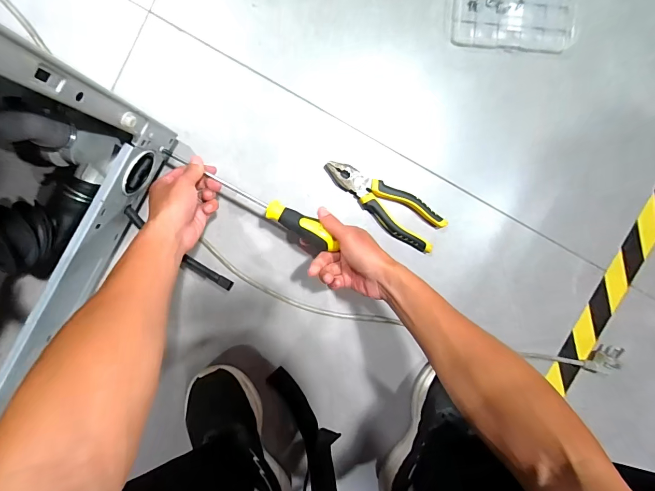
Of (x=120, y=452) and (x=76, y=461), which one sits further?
(x=120, y=452)

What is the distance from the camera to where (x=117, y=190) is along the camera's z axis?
1.263 ft

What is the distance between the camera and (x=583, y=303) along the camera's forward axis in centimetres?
53.6

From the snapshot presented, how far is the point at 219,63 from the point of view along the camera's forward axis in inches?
18.37

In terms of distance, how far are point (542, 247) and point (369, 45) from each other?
39.4 cm

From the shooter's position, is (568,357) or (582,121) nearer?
(582,121)

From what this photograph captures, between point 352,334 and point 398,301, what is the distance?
17.2 cm

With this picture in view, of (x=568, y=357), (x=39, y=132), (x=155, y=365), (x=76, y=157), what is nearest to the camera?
(x=155, y=365)

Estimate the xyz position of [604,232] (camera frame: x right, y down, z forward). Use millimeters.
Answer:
(427, -20, 526)

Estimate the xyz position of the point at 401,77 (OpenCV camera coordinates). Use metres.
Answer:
(0.102, -0.233, 0.472)

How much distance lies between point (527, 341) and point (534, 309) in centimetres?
5.1

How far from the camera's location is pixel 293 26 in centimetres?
46.0

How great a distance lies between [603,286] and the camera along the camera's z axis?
0.54 meters

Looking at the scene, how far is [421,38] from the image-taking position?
475 mm

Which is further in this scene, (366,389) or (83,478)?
(366,389)

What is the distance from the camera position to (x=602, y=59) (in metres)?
0.50

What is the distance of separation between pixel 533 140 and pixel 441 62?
0.18 m

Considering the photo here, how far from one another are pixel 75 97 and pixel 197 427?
0.42 m

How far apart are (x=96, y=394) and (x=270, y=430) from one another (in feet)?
1.20

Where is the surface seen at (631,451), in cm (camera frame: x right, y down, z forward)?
(50.2, 34.1, 56.4)

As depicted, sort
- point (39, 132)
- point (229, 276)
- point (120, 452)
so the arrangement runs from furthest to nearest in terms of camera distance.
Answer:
point (229, 276) → point (39, 132) → point (120, 452)

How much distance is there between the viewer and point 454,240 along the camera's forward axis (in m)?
0.53

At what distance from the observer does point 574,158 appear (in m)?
0.51
